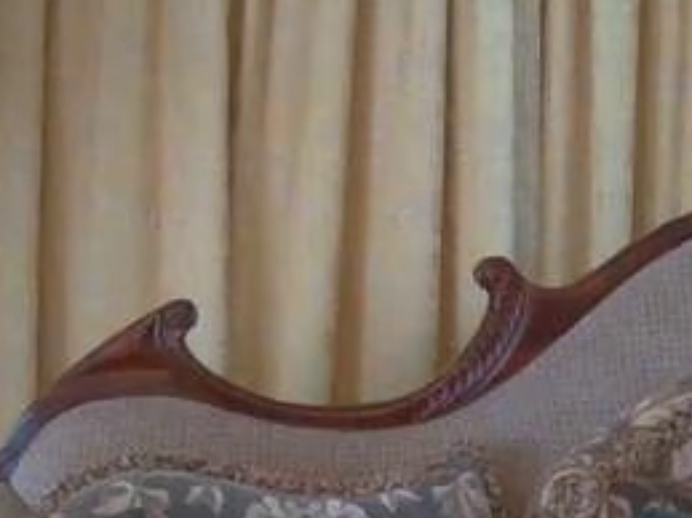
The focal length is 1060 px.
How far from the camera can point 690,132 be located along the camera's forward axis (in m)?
2.473

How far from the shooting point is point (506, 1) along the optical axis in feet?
7.672

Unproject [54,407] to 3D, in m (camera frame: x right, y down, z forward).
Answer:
(-0.487, 0.249, 1.754)

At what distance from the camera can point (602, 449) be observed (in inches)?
64.66

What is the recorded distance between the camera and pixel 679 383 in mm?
1715

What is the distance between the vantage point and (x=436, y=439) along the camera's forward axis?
5.857 ft

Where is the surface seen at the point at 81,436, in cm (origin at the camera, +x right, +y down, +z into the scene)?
(-43.1, 29.0, 170.8)

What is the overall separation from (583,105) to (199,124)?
2.869 feet

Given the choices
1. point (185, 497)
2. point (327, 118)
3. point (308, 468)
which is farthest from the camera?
point (327, 118)

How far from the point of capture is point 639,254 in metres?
1.890

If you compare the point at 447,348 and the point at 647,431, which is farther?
the point at 447,348

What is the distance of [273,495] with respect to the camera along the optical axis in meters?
1.587

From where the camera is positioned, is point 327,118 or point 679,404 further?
point 327,118

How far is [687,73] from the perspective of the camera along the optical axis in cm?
246.5

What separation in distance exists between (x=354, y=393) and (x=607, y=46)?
0.978 m

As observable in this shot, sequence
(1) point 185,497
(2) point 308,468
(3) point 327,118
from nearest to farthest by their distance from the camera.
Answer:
(1) point 185,497, (2) point 308,468, (3) point 327,118

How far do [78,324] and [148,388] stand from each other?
0.605 meters

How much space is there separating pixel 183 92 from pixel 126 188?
0.242 m

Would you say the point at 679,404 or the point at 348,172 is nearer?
the point at 679,404

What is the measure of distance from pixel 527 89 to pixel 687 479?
105.8cm

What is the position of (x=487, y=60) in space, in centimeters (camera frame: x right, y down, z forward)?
(31.3, -43.9, 234.1)

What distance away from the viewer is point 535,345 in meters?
1.867

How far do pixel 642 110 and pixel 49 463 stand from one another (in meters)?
1.540
